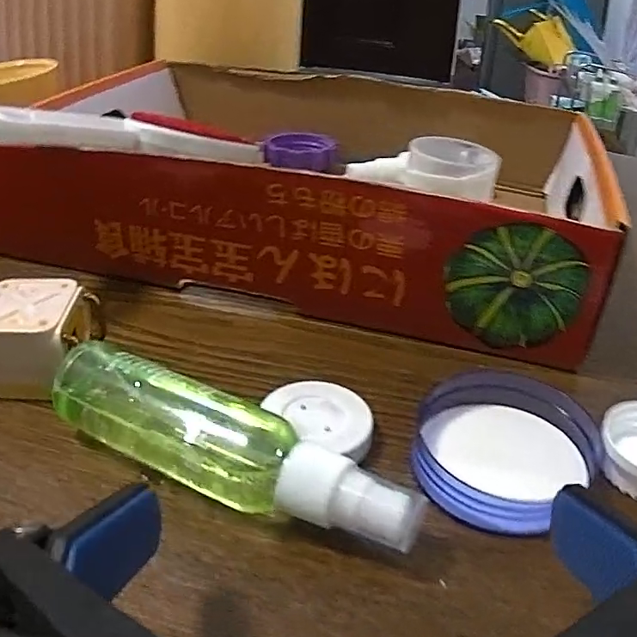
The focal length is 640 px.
Does the purple cap near (288,151) lie closer to the camera than the blue-rimmed lid near (503,442), or farther from it?
Answer: farther
The blue-rimmed lid near (503,442) doesn't move. Which way, right or left, does the green bottle need to travel in the image to reach it?
Answer: right
With the gripper fingers opening to 0.017 metres, is the green bottle too wide to fit between them? True or false?
Answer: true
Considering the location of the white round lid near (326,415), what displacement along the camera's left/right, up/down and forward/back would the purple cap near (288,151) need to reach it? I need it in metres.
Answer: right: 0.038 metres, then down: 0.155 metres, then back: 0.202 metres
